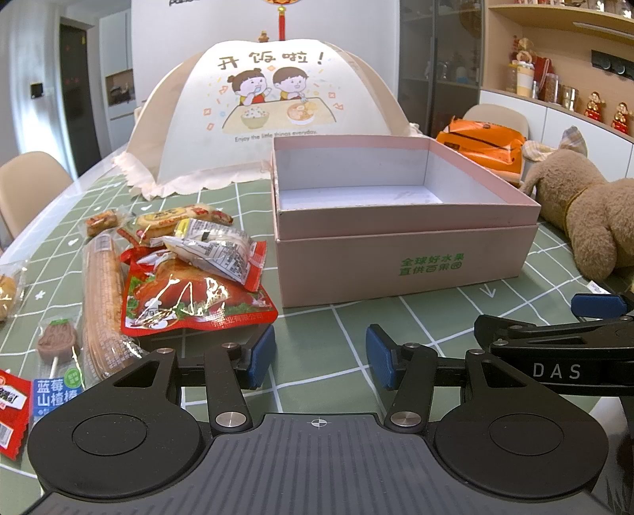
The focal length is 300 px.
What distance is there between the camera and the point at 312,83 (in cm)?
41.3

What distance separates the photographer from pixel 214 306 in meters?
0.169

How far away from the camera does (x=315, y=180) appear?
0.345m

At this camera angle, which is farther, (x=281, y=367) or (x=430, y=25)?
(x=430, y=25)

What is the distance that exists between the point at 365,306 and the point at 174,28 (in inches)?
81.46

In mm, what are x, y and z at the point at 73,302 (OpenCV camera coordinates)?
(-210, 35, 188)

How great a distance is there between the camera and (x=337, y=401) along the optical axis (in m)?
0.138

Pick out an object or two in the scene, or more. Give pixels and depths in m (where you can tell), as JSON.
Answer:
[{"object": "long wafer pack", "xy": [101, 293], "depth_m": 0.156}, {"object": "pink box", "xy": [400, 262], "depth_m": 0.185}, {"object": "blueberry hawthorn lollipop", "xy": [58, 353]}, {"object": "grey-printed packet", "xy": [216, 250], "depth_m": 0.197}, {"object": "red foil pouch", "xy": [190, 301], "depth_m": 0.168}, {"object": "cartoon-printed food cover", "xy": [270, 107], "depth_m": 0.403}]

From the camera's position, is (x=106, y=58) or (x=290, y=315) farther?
(x=106, y=58)

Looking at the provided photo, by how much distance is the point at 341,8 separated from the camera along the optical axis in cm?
146.4

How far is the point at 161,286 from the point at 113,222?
0.622 feet

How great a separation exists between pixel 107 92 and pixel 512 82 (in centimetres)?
443.1

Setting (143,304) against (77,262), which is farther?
(77,262)

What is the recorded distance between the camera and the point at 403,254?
182 mm

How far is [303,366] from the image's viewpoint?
157mm

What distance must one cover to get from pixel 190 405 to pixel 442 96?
1.891 meters

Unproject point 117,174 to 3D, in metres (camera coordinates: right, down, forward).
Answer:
(-0.416, -0.182, 0.492)

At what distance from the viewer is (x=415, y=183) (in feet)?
1.209
